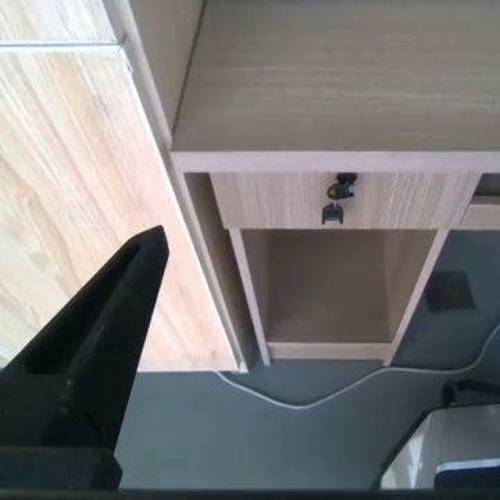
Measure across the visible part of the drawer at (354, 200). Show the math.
Actual size: about 28.5 cm
Edge pixels: (217, 200), (468, 200)
Apparent size = 468 - 217 = 251 px
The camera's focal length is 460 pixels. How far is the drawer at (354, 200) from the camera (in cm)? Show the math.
Distance = focal length * actual size / apparent size = 460 * 28.5 / 251 = 52.2 cm
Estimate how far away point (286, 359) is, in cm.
105.1
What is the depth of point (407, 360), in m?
1.050
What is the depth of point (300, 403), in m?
1.000
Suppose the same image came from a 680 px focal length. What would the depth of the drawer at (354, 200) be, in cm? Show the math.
Distance = focal length * actual size / apparent size = 680 * 28.5 / 251 = 77.2 cm
